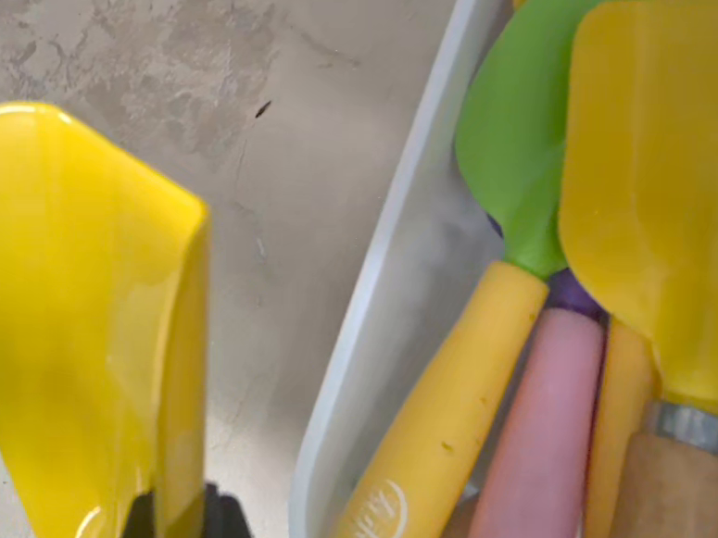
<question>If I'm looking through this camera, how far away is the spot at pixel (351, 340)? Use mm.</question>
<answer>Roughly 204 mm.</answer>
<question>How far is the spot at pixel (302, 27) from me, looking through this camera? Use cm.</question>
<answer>29.7 cm, roughly.</answer>
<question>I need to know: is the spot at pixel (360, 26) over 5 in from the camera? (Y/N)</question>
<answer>Y</answer>
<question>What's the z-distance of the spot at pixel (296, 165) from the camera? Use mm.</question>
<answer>292 mm from the camera.</answer>
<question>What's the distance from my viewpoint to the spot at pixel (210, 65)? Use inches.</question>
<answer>Close to 12.4 in.</answer>
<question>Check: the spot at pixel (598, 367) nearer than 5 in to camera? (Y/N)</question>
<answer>N</answer>
